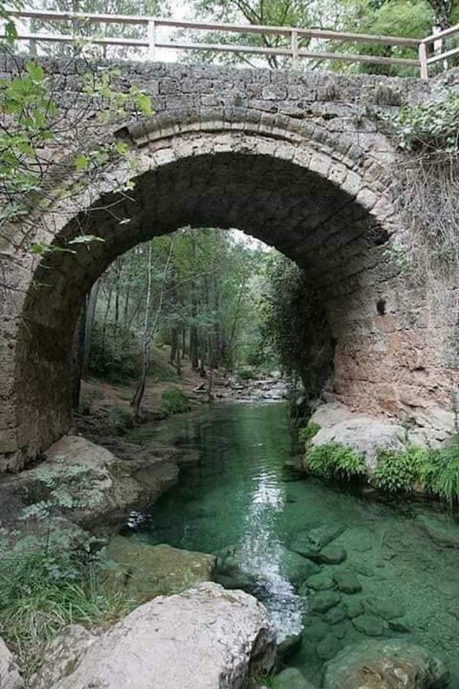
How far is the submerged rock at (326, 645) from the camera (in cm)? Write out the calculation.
Endpoints: (318, 657), (337, 637)
True size ~ 16.8 cm
Size in the image = sqrt((337 - 318)**2 + (657 - 637)**2) = 28 px
Focal length ~ 460 px
Depth = focal length * true size / size in the image = 460 * 16.8 / 28 = 276.0 cm
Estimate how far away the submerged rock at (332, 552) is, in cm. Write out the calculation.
Endpoints: (318, 555), (347, 555)
True size ~ 25.3 cm
Size in the image = 347 - 318 = 29 px
Depth = focal length * true size / size in the image = 460 * 25.3 / 29 = 401.3 cm
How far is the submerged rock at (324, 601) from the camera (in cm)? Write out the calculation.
Endpoints: (308, 606), (340, 599)
True size ~ 24.1 cm
Size in the image = sqrt((340 - 308)**2 + (606 - 599)**2) = 33 px
Depth = focal length * true size / size in the image = 460 * 24.1 / 33 = 335.9 cm
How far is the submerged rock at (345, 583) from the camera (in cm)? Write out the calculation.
Endpoints: (333, 581), (359, 581)
True size ~ 20.1 cm
Size in the image = 359 - 333 = 26 px
Depth = focal length * true size / size in the image = 460 * 20.1 / 26 = 355.6 cm
